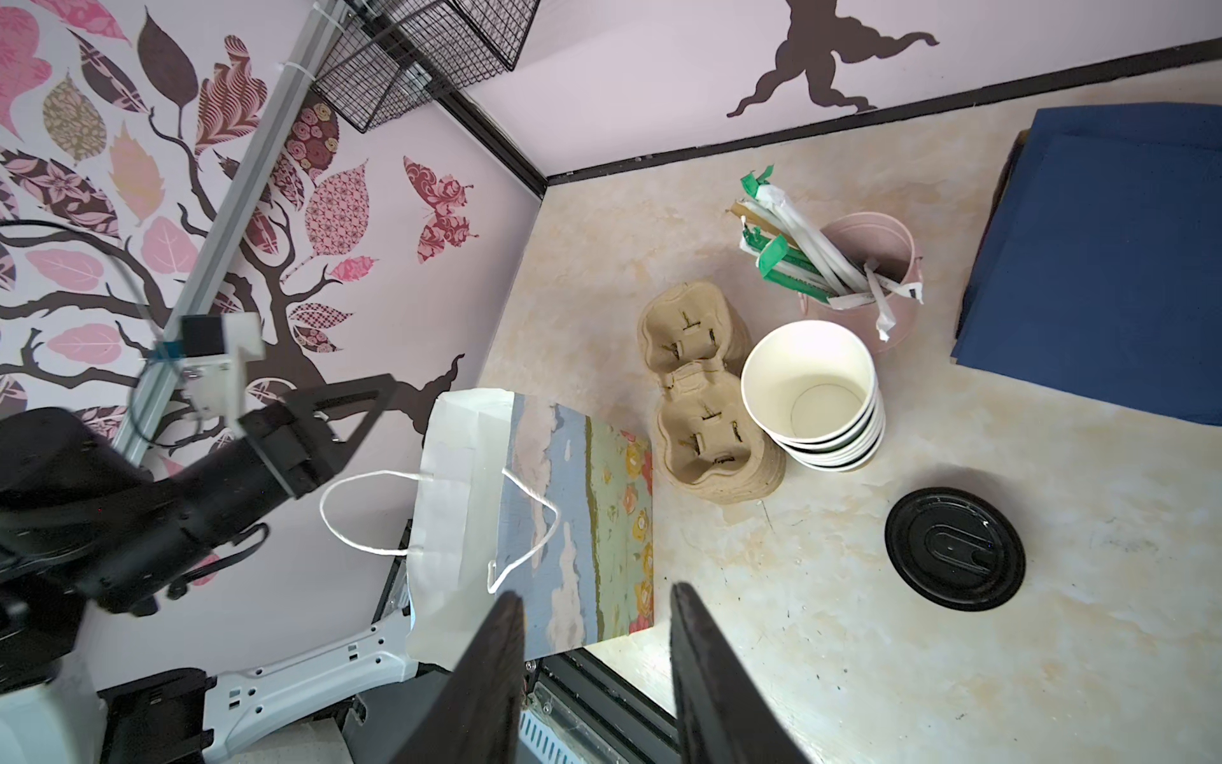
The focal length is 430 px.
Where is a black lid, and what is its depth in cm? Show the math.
Position in the image: (956, 555)
Edge pixels: (927, 597), (983, 500)
Size in the image = √((983 - 927)² + (597 - 500)²) = 112 px
Physical size ≈ 8.8 cm
Distance = focal length × physical size / size in the image = 430 × 8.8 / 112 = 33.8 cm
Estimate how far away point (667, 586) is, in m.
0.521
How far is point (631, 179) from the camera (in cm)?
78.7
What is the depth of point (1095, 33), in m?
0.439
